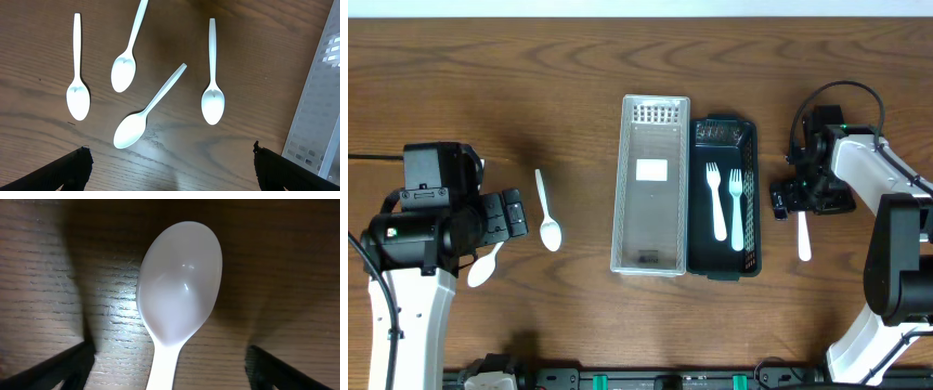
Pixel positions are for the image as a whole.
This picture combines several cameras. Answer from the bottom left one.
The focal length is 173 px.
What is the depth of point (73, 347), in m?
0.088
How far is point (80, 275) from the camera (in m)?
0.075
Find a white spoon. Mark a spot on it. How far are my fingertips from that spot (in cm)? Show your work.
Where the fingertips would meet: pixel (168, 357), depth ~ 9.5 cm
White spoon: pixel (179, 290), depth ~ 7.0 cm
Forward = object depth - fingertip depth = 7.0 - 9.5 = -2.5 cm
Right of the fingertips ~ 0.5 cm
Down from the fingertips ~ -3.6 cm
Total distance = sqrt(forward**2 + right**2 + down**2) = sqrt((-2.5)**2 + 0.5**2 + (-3.6)**2) = 4.4 cm
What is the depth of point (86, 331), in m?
0.091
